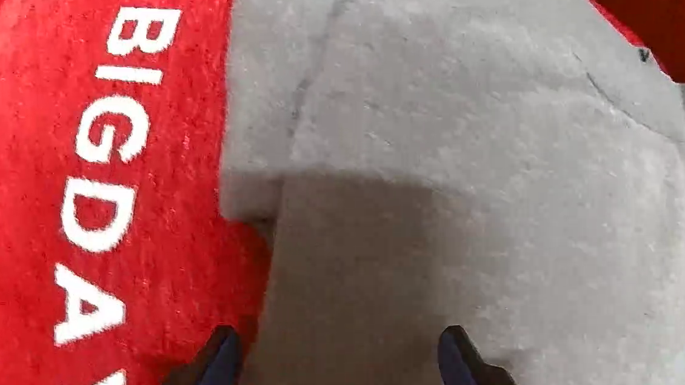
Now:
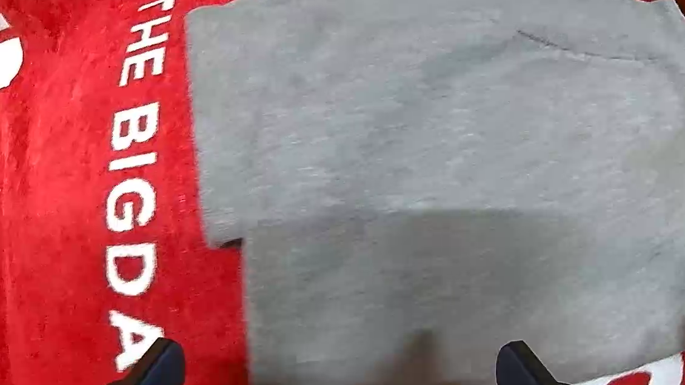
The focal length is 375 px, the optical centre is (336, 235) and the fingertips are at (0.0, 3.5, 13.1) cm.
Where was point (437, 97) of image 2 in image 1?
[507, 108]
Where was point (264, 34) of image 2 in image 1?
out of view
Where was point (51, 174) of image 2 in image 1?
[17, 64]
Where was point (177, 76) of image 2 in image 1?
out of view
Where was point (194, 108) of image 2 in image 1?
[237, 31]
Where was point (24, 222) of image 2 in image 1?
out of view
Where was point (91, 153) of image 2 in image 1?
[76, 49]
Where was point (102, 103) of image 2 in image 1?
out of view
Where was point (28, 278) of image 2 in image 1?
out of view
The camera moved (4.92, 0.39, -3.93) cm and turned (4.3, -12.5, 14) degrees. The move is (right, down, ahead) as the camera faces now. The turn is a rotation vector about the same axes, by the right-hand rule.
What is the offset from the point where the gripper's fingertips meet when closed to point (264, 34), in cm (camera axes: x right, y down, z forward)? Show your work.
Match in image 1: out of view, so can't triangulate
Depth by eye ≈ 19.9 cm
Right of the camera ≈ -4.3 cm
Down from the camera ≈ -12.1 cm
From the fingertips = (right, down, depth) - fingertips = (-4.3, -12.1, 19.9) - (0.0, 3.5, 13.1) = (-4.3, -15.6, 6.8) cm
Between the fingers? no
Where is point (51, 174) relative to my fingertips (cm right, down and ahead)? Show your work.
Match in image 1: (17, 64)
Lens distortion: too large to triangulate
Depth by eye ≈ 20.7 cm
Right of the camera ≈ -20.2 cm
Down from the camera ≈ -4.4 cm
From the fingertips = (right, down, depth) - fingertips = (-20.2, -4.4, 20.7) - (0.0, 3.5, 13.1) = (-20.2, -7.9, 7.6) cm
Between the fingers? no
